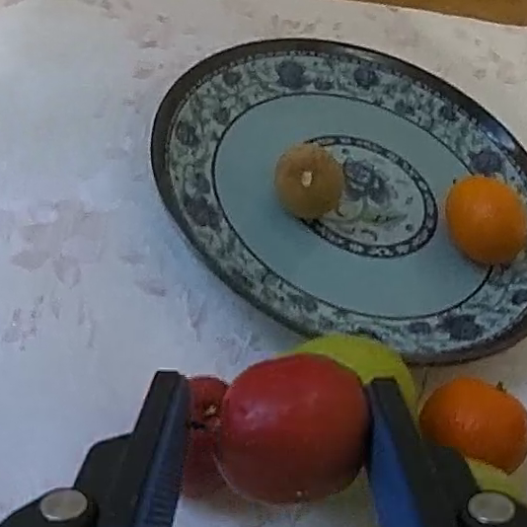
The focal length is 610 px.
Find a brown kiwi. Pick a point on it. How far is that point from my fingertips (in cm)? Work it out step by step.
Where the fingertips would meet: at (271, 403), depth ≈ 13.1 cm
Brown kiwi: at (308, 179), depth ≈ 21.7 cm
Forward = object depth - fingertip depth = 21.7 - 13.1 = 8.6 cm
Right of the fingertips ≈ 1.3 cm
Down from the fingertips ≈ -5.8 cm
Total distance = √(forward² + right² + down²) = √(8.6² + 1.3² + (-5.8)²) = 10.5 cm
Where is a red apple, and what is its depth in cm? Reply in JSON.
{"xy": [292, 418], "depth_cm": 10.5}
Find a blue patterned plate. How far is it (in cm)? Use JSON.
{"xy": [380, 267], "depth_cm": 22.6}
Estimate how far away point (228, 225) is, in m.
0.219
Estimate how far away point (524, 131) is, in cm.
32.0
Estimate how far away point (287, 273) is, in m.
0.213
